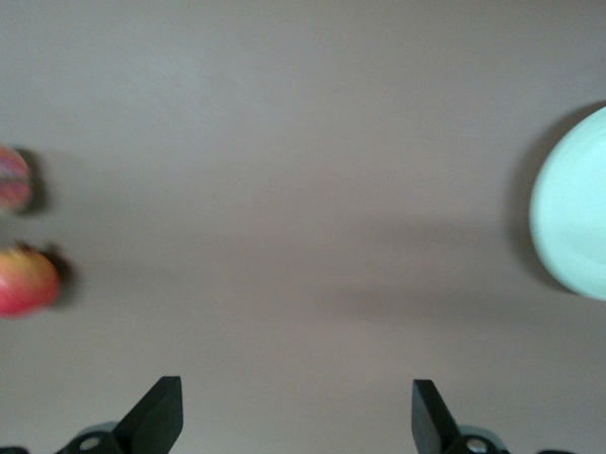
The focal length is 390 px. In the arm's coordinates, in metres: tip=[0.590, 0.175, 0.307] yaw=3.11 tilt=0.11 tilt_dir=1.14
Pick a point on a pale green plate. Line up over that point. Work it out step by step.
Pale green plate: at (589, 213)
Going straight down, the gripper lands at: (326, 238)
Offset right in the image ≈ 0.302 m
Offset up in the image ≈ 0.031 m
Image right, in the arm's axes = (cos(yaw), sin(yaw)) = (cos(3.11), sin(3.11)) = (-1.000, 0.032)
Image up, in the arm's axes = (-sin(yaw), cos(yaw)) = (-0.032, -1.000)
Move = offset right × image right + offset up × image up = 0.302 × (-1.000, 0.032) + 0.031 × (-0.032, -1.000) = (-0.303, -0.021) m
Target = tip + move = (0.590, 0.175) + (-0.303, -0.021) = (0.287, 0.154) m
Distance to move = √((-0.303)² + (-0.021)²) = 0.304 m
Lined up to begin with (within 0.02 m)? 0.304 ≥ 0.02, so no
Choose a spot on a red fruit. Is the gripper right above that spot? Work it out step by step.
Red fruit: at (30, 283)
Going straight down, the gripper lands at: (326, 238)
Offset right in the image ≈ -0.329 m
Offset up in the image ≈ -0.040 m
Image right, in the arm's axes = (cos(yaw), sin(yaw)) = (cos(3.11), sin(3.11)) = (-1.000, 0.032)
Image up, in the arm's axes = (-sin(yaw), cos(yaw)) = (-0.032, -1.000)
Move = offset right × image right + offset up × image up = -0.329 × (-1.000, 0.032) + (-0.040) × (-0.032, -1.000) = (0.330, 0.029) m
Target = tip + move = (0.590, 0.175) + (0.330, 0.029) = (0.920, 0.204) m
Distance to move = √(0.330² + 0.029²) = 0.331 m
Lined up (within 0.02 m)? 0.331 ≥ 0.02, so no
